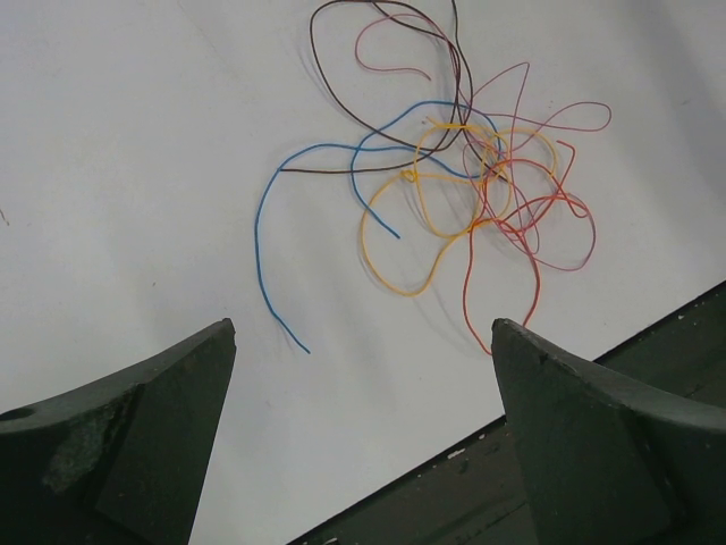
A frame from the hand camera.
Prompt: How far does the surface at [323, 520] lie from the point of view of this shot?
[A] 149.4cm
[B] 32.9cm
[C] 318.2cm
[D] 70.1cm
Response: B

Prompt: Give me the range from the camera to the surface at [667, 323].
[A] 18.2cm
[B] 39.2cm
Response: B

Prompt: Can you tell how far the surface at [466, 430] is from the camera?
[A] 337.2cm
[B] 159.0cm
[C] 35.4cm
[D] 75.0cm
Response: C

Prompt: Would you say the surface at [673, 288] lies more than 50cm from where the camera is?
[A] No
[B] Yes
Response: A

Prompt: From this vantage point, how far off is the surface at [656, 154]?
[A] 41.7cm
[B] 165.6cm
[C] 20.9cm
[D] 83.1cm
Response: A

Prompt: Identify whichever of the surface at [429, 386] and the surface at [65, 489] lies farther from the camera.
[A] the surface at [65, 489]
[B] the surface at [429, 386]
Response: B

Prompt: Now find how far the surface at [323, 520] is from the surface at [65, 489].
[A] 51.1cm
[B] 30.3cm
Response: B

